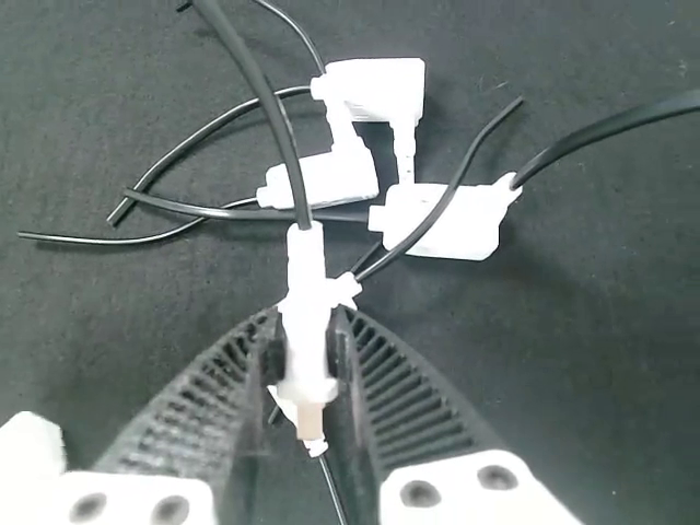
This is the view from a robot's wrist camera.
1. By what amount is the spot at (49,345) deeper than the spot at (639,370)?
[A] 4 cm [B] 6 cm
[A] 4 cm
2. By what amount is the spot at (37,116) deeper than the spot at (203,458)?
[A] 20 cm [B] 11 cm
[A] 20 cm
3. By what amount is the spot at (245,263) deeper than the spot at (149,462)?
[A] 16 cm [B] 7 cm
[A] 16 cm
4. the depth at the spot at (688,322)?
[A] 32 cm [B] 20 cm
[B] 20 cm
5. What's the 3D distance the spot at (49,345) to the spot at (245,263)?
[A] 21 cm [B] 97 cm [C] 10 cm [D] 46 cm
[C] 10 cm
